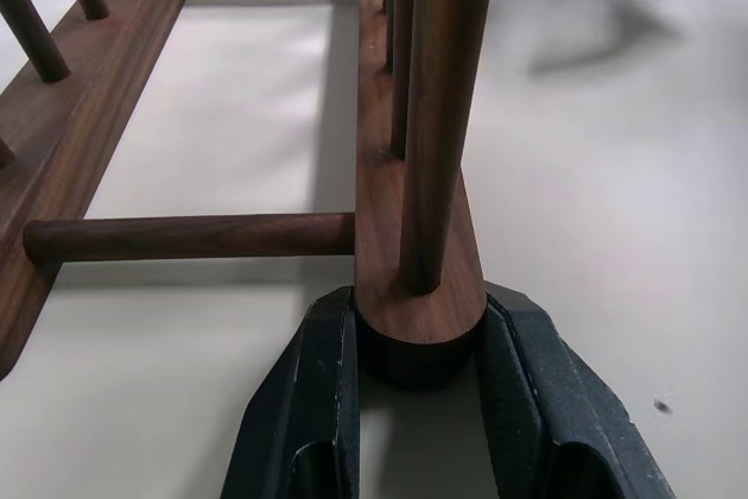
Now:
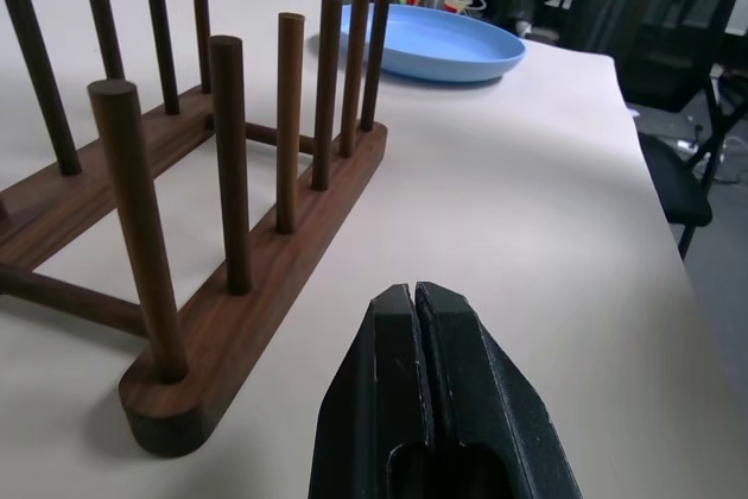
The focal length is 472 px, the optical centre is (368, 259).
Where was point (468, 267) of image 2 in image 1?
[529, 72]
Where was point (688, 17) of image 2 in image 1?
out of view
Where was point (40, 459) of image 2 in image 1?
[125, 424]
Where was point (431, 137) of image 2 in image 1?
out of view
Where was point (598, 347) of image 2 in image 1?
[712, 124]
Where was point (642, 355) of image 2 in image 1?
out of view
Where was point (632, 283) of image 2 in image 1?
[715, 47]
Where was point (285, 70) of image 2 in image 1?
out of view
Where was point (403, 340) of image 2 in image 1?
on the gripper
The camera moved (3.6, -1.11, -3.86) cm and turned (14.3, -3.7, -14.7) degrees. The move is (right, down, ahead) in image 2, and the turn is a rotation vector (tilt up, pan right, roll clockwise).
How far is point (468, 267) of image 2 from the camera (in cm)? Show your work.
Same point in image 1: (529, 72)
Lens distortion: small
Without the rotation = (529, 72) rotated by (-14.3, 3.7, 14.7) degrees = (581, 243)
Disparity in x = 581 - 468 = 113 px
Pixels from centre = 581 - 368 = 213 px
Depth = (focal length · move right - pixels from centre · move ahead) / disparity = (472 · 3.6 - 213 · (-3.86)) / 113 = (1699.2 - (-822.18)) / 113 = 2521.38 / 113 = 22.3 cm
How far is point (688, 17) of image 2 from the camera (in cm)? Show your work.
Same point in image 1: out of view, so can't triangulate
Estimated depth ≈ 117.4 cm
